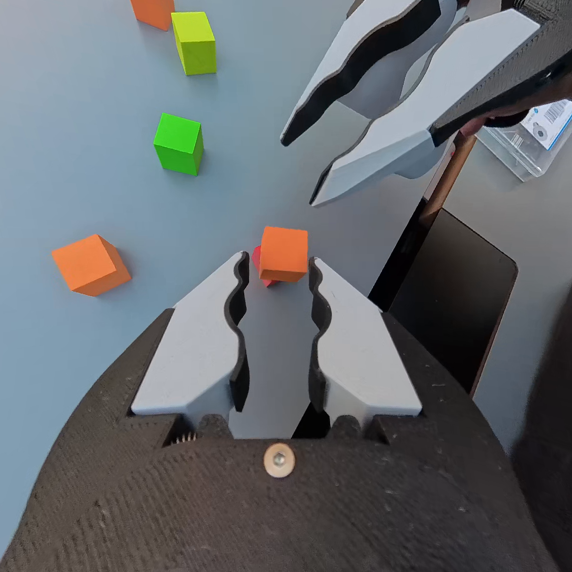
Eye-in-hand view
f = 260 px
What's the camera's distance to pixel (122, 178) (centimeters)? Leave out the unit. 18.3
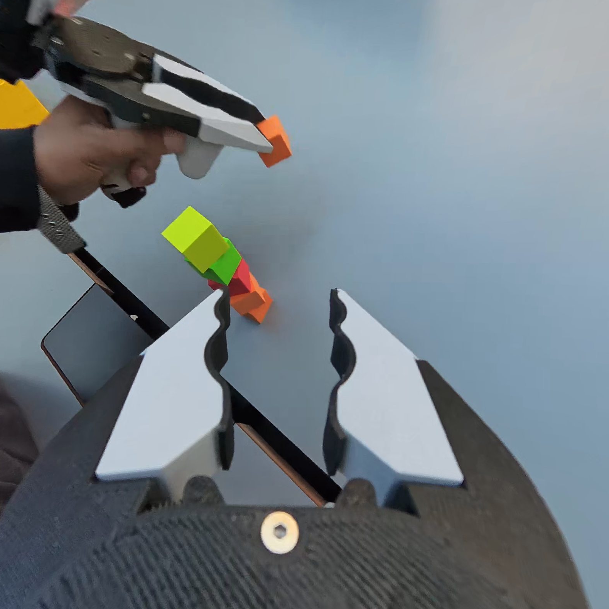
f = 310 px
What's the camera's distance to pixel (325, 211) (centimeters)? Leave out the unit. 33.3
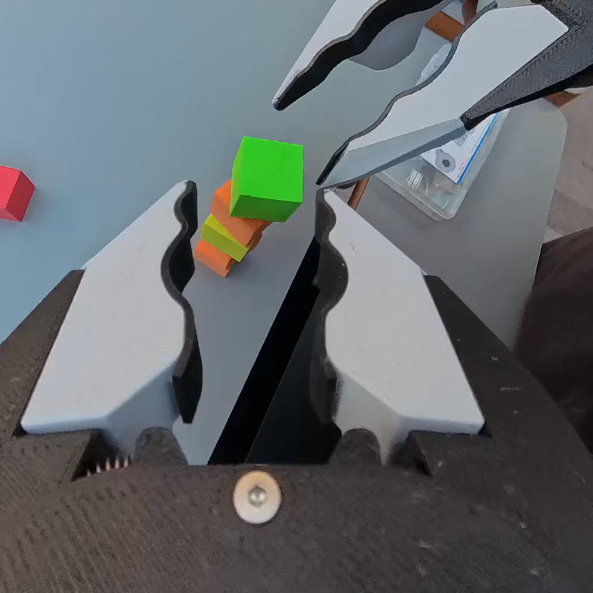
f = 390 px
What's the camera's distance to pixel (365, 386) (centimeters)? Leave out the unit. 7.3
